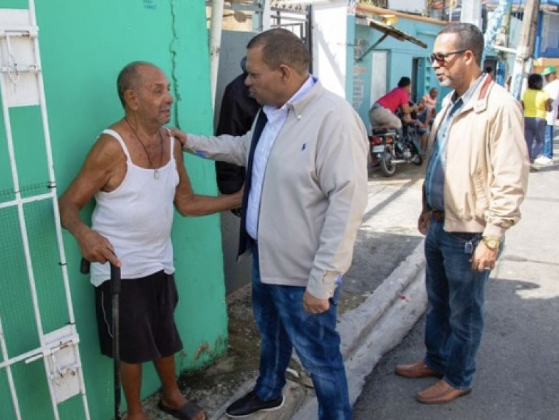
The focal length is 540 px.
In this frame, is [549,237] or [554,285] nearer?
[554,285]

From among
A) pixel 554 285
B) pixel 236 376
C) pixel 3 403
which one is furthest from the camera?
pixel 554 285

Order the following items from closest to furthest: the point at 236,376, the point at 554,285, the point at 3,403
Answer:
the point at 3,403 → the point at 236,376 → the point at 554,285

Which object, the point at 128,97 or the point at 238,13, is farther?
the point at 238,13

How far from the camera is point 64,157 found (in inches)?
92.1

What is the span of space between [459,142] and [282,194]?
1.05m

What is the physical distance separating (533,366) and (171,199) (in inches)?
104

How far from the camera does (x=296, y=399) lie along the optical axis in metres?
3.15

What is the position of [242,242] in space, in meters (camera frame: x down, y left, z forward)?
(0.16, 0.18, 2.68)

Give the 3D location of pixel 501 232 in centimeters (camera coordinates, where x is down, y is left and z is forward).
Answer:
(11, -109, 265)

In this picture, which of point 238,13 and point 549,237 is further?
point 549,237

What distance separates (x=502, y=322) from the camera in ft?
13.8

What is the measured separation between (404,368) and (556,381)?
94cm

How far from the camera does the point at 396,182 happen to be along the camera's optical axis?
9.42 m

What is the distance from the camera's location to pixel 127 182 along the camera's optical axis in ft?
7.57

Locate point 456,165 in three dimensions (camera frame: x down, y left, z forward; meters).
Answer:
(-0.23, -0.91, 2.80)

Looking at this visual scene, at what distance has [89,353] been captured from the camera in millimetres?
2569

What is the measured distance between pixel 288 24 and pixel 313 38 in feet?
6.51

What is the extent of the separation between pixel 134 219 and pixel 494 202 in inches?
67.2

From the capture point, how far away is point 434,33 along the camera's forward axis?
15505mm

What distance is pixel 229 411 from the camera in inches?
112

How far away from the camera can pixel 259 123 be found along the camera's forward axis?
2.58m

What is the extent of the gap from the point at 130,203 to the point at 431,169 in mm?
1618
